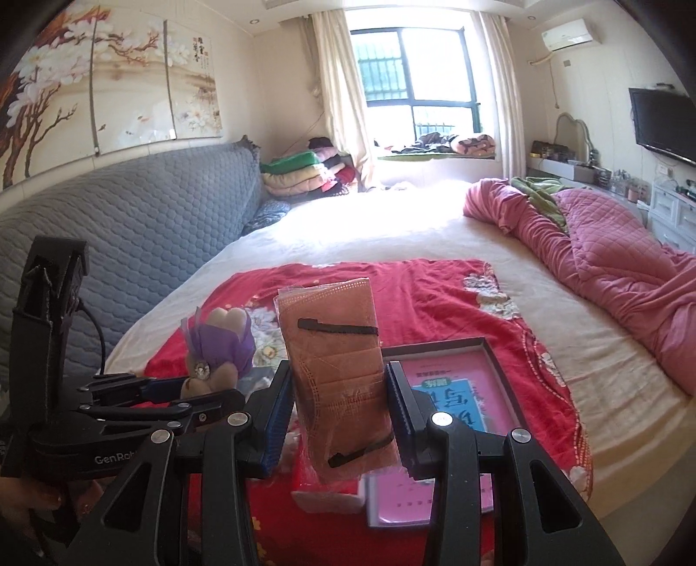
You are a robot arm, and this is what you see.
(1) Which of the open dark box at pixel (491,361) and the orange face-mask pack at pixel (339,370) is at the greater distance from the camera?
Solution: the open dark box
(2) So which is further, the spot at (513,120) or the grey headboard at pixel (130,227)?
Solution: the spot at (513,120)
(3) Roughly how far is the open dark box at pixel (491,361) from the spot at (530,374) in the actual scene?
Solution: around 8.0 centimetres
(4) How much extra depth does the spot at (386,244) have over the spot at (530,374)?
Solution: around 59.3 centimetres
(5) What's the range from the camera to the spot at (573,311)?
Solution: around 47.6 centimetres
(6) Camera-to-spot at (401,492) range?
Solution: around 26.6 centimetres
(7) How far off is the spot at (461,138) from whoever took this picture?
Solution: around 244.3 centimetres
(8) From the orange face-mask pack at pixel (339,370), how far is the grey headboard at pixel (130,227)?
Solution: around 105.0 centimetres
